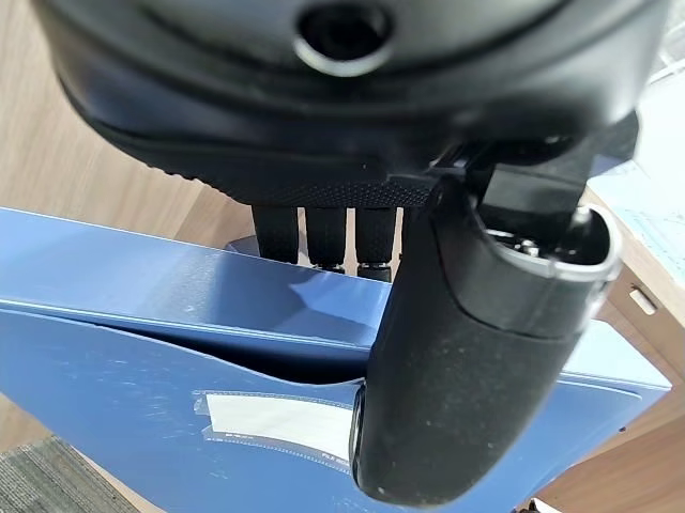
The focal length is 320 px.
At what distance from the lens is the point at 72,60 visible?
5.0cm

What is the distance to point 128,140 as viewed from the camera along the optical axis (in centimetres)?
6.7

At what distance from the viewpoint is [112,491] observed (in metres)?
0.587

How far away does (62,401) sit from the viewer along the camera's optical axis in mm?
129

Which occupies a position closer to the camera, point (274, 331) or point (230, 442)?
point (274, 331)

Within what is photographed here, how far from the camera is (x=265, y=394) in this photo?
120 mm

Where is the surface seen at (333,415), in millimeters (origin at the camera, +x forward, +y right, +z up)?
(116, -9, -53)

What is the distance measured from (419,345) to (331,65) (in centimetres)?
5.4

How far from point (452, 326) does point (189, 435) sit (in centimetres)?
13.9

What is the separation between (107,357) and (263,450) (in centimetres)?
7.6

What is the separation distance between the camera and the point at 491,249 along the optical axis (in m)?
0.054

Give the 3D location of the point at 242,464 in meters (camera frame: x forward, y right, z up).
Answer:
(0.159, -0.057, -0.096)

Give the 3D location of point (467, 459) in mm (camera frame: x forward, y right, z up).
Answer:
(78, 26, -46)

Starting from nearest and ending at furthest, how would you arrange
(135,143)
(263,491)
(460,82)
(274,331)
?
(460,82) < (135,143) < (274,331) < (263,491)

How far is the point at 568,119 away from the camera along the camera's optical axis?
0.163 ft

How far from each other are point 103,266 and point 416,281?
11.9 centimetres

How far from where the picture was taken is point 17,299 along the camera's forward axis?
0.106 metres

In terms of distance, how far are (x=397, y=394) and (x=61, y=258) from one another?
128mm

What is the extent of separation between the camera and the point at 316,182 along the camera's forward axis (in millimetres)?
77

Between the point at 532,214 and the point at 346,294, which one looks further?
the point at 346,294

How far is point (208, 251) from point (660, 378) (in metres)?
0.192

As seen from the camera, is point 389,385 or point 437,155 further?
point 389,385

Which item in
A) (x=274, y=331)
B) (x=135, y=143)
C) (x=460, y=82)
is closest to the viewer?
(x=460, y=82)
